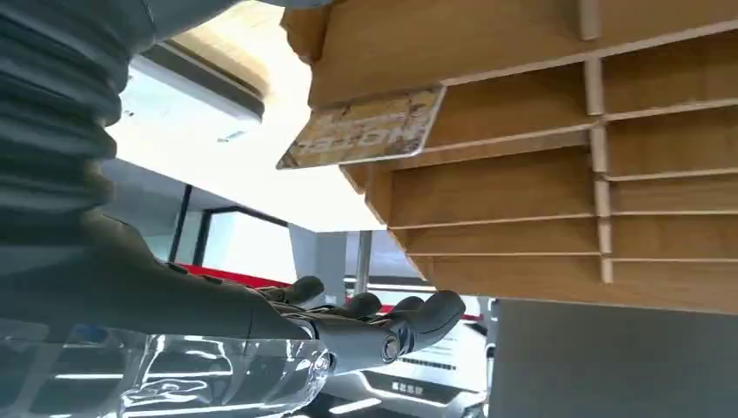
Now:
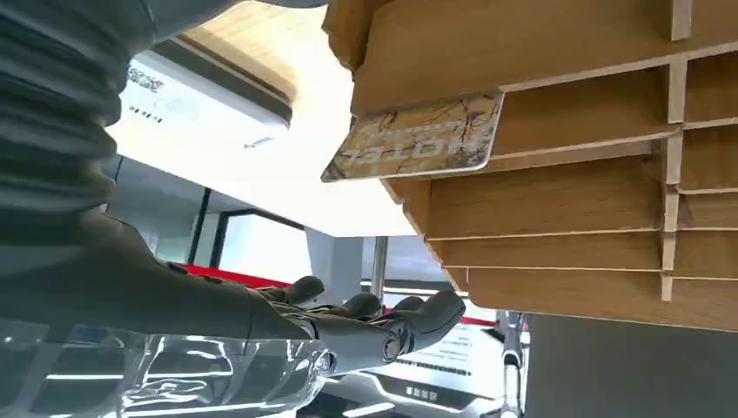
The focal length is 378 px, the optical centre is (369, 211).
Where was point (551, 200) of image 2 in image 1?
[501, 189]
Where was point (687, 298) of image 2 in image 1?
[625, 279]
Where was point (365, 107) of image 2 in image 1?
[320, 100]
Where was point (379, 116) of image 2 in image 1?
[333, 109]
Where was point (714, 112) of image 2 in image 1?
[626, 106]
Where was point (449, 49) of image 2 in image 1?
[397, 46]
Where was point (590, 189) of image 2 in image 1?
[535, 178]
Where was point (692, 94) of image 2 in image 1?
[609, 88]
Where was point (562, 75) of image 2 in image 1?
[493, 70]
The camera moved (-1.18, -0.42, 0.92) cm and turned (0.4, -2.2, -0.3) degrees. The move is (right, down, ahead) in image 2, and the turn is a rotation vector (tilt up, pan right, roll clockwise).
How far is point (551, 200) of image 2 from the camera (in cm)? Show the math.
Match in image 1: (501, 189)
Lens distortion: small
With the camera's turn undone = (501, 189) rotated by (-0.4, 2.2, 0.3) degrees = (518, 192)
Shift in x = 518 - 551 = -33 px
Pixels from centre = 518 - 369 = 149 px
Depth = (focal length * move right - pixels from centre * move ahead) / shift = (378 * (-1.18) - 149 * 0.92) / (-33) = (-446.04 - 137.08) / (-33) = -583.12 / (-33) = 17.7 cm
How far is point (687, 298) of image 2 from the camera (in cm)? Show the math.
Match in image 1: (625, 279)
Lens distortion: small
With the camera's turn undone = (625, 279) rotated by (-0.4, 2.2, 0.3) degrees = (647, 285)
Shift in x = 647 - 687 = -40 px
Pixels from centre = 647 - 369 = 278 px
Depth = (focal length * move right - pixels from centre * move ahead) / shift = (378 * (-1.18) - 278 * 0.92) / (-40) = (-446.04 - 255.76) / (-40) = -701.8 / (-40) = 17.5 cm
